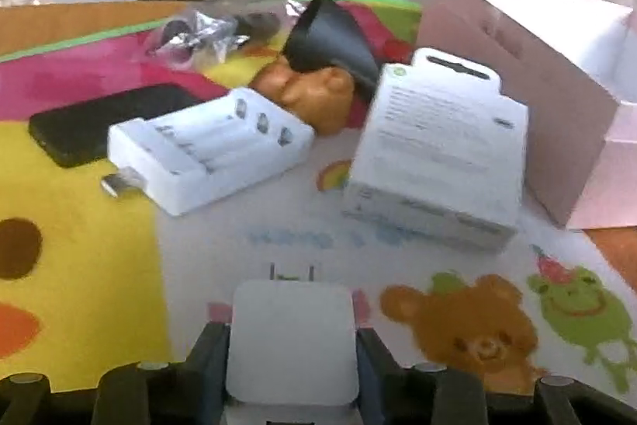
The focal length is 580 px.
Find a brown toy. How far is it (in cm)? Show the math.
Location: (313, 90)
Edges: (272, 61), (352, 117)
Size in the image = √((352 − 272)² + (117 − 61)²) = 98 px
Actual size ≈ 4.8 cm
Depth = focal length × actual size / size in the image = 580 × 4.8 / 98 = 28.4 cm
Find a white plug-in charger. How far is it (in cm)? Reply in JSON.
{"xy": [289, 358], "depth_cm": 12.9}
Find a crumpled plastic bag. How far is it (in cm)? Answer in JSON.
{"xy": [208, 28], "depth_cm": 30.9}
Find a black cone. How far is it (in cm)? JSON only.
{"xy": [332, 43], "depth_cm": 30.5}
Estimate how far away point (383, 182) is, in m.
0.219
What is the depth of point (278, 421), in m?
0.125
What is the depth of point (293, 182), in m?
0.251
